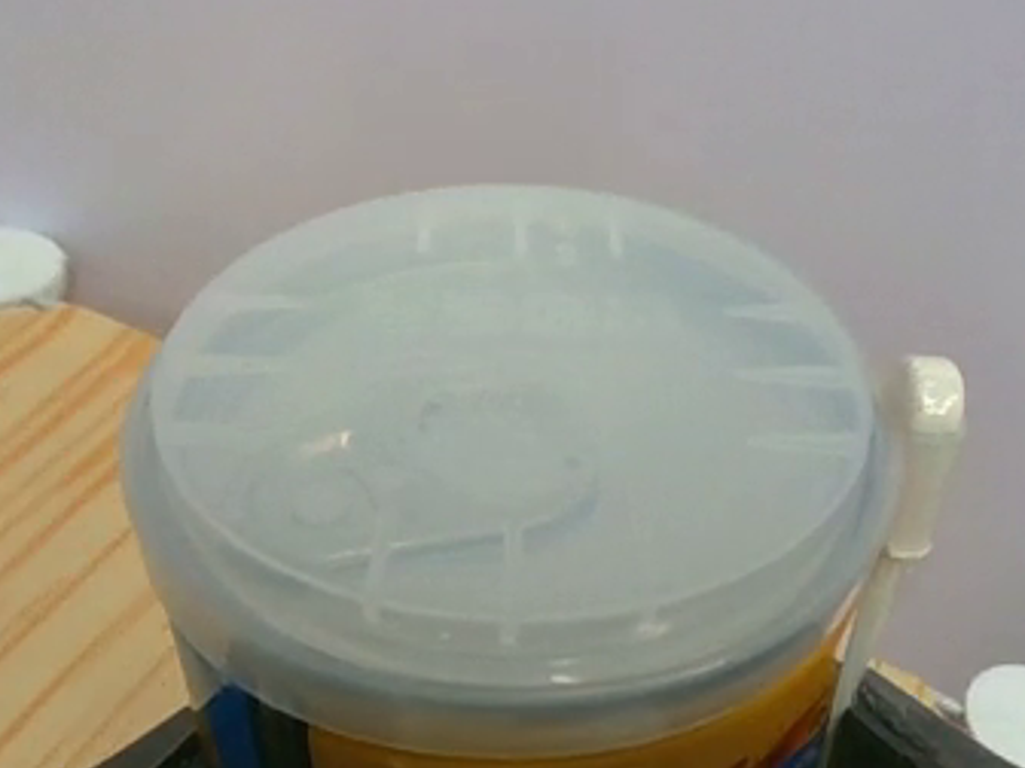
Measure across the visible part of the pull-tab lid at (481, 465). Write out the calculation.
True size ≈ 5.9 cm
Endpoints: (133, 480), (885, 448)
Size in pixels = sqrt((885 - 133)^2 + (480 - 448)^2) = 753 px
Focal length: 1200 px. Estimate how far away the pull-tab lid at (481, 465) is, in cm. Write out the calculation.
Depth = focal length * true size / size in pixels = 1200 * 5.9 / 753 = 9.4 cm
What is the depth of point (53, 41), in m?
0.302
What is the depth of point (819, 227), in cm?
31.9
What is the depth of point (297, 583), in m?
0.084
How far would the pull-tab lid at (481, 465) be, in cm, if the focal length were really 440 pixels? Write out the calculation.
Depth = focal length * true size / size in pixels = 440 * 5.9 / 753 = 3.4 cm
